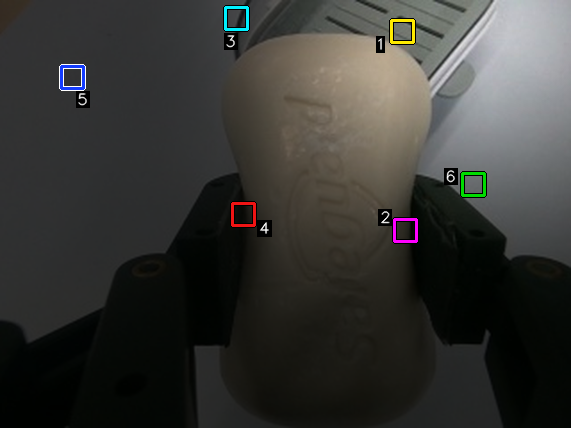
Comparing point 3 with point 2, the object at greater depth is point 3.
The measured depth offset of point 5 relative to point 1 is 6.9 centimetres.
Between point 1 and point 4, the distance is 12.1 centimetres.
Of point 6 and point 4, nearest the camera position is point 4.
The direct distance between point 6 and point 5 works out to 23.9 centimetres.
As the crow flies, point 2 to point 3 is 19.2 centimetres.
